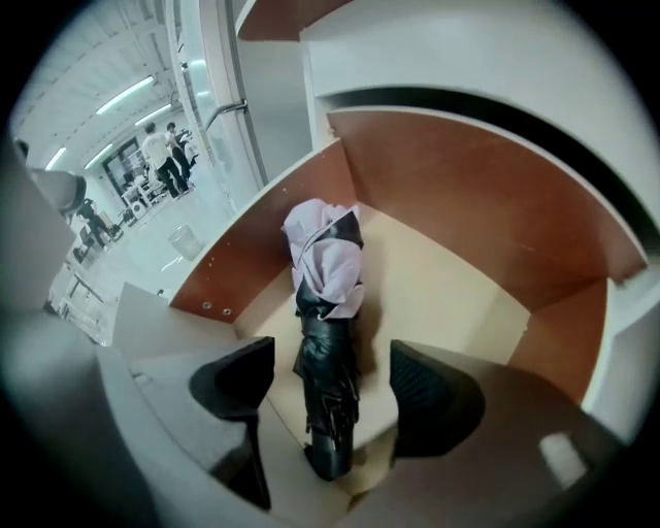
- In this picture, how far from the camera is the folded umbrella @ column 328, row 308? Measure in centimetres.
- That's 10.4 cm.
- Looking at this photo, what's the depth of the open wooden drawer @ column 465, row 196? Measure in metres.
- Close to 0.094 m.
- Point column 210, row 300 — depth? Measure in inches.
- Close to 6.0 in.
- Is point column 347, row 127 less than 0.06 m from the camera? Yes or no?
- No
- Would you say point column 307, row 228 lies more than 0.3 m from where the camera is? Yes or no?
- No
